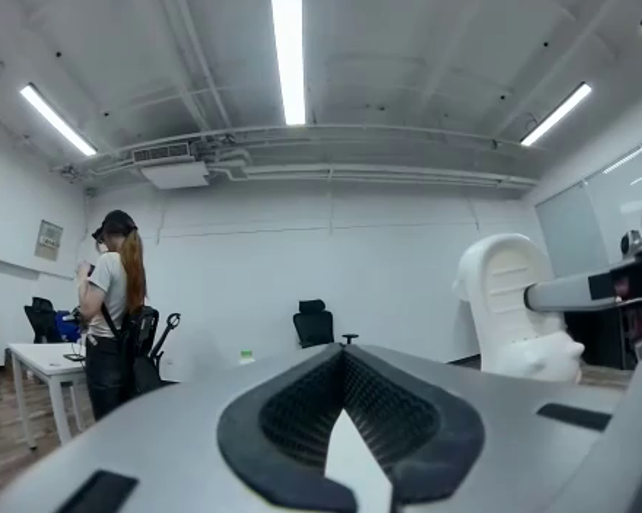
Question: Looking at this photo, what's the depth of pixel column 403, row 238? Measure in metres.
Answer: Approximately 3.077 m.

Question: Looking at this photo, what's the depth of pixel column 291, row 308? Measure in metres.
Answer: Approximately 2.819 m.

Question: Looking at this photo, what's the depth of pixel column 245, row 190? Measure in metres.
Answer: Approximately 3.172 m.

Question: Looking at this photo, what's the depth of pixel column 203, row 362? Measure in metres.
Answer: Approximately 2.606 m.

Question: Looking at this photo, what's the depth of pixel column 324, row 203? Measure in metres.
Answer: Approximately 3.167 m.

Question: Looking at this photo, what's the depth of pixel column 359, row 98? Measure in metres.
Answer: Approximately 2.571 m.

